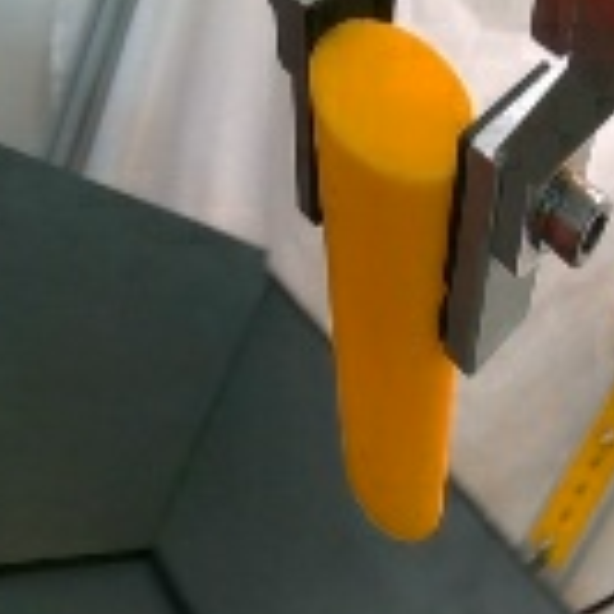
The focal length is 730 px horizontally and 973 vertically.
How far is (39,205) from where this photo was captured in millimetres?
508

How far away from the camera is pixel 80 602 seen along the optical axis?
1.574ft

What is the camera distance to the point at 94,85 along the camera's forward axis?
0.991 meters

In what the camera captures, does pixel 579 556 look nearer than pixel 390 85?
No

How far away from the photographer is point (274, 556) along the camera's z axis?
53.1 cm

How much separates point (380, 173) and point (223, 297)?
1.719 feet

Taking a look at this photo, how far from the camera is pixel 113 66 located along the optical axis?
3.265 ft

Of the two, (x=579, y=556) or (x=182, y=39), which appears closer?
(x=579, y=556)

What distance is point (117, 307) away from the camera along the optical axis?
1.794 ft

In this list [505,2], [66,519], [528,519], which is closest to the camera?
[66,519]

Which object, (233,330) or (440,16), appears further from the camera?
(440,16)

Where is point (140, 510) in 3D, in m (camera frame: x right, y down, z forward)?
(-0.124, 0.114, 0.542)

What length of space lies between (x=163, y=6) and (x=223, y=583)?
633 millimetres

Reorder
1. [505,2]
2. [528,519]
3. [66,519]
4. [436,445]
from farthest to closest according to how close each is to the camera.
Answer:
[505,2] → [528,519] → [66,519] → [436,445]

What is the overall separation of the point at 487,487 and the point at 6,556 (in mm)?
388

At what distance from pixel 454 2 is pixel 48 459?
47.9cm

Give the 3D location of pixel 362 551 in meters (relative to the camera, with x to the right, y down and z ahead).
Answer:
(0.041, 0.136, 0.525)

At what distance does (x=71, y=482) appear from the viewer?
19.65 inches

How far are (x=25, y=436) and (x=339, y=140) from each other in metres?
0.411

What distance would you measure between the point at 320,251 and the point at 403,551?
29.6 centimetres

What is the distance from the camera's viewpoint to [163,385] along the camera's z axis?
0.571m

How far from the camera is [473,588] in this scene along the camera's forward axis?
0.501 metres

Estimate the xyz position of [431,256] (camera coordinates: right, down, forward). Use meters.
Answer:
(0.022, -0.007, 0.126)
